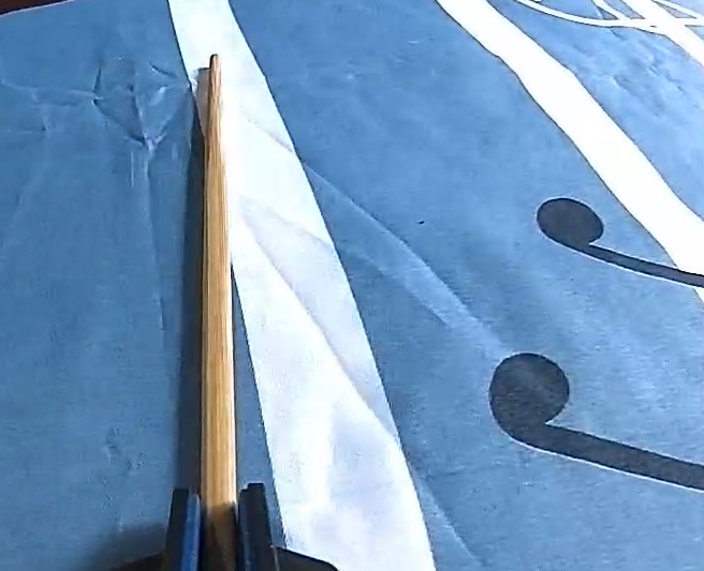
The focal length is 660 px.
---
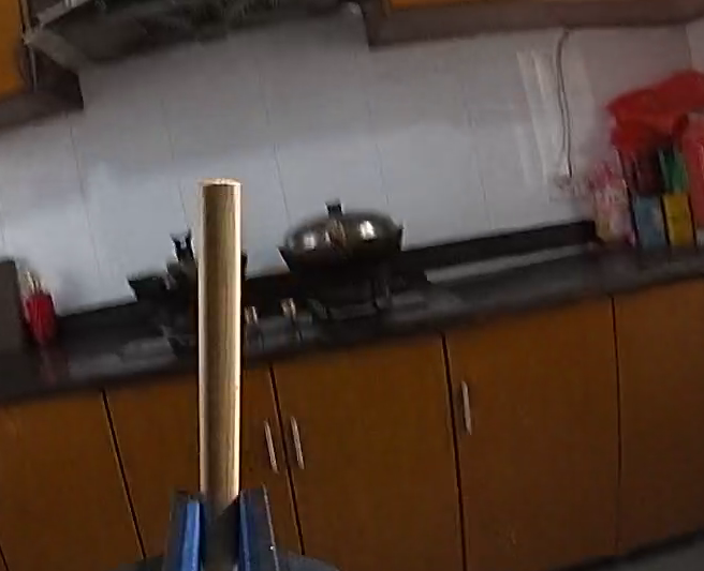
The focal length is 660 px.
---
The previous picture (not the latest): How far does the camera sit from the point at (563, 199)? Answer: 8 inches.
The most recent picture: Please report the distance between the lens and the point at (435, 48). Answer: 75 inches.
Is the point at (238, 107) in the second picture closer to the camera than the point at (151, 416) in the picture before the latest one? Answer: Nope.
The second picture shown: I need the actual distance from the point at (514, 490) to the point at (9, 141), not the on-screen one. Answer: 69 inches.
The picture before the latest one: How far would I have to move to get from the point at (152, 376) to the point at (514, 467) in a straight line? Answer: 3 inches.
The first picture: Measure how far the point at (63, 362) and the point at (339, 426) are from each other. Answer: 3 inches.
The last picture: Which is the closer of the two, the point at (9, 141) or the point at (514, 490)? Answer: The point at (514, 490).
